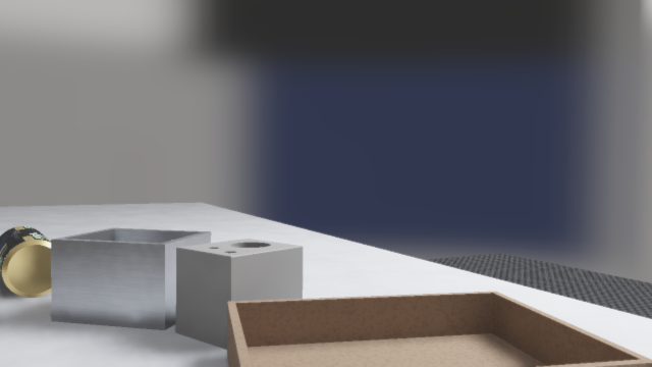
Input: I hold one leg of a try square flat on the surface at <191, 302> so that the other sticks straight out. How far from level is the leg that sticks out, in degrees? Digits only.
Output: 0
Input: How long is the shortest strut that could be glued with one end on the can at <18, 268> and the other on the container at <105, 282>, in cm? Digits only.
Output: 4.9
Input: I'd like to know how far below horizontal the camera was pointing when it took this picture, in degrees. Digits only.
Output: 2
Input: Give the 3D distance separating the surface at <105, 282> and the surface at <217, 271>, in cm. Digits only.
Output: 10.7
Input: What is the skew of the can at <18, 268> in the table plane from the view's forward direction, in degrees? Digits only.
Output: 32
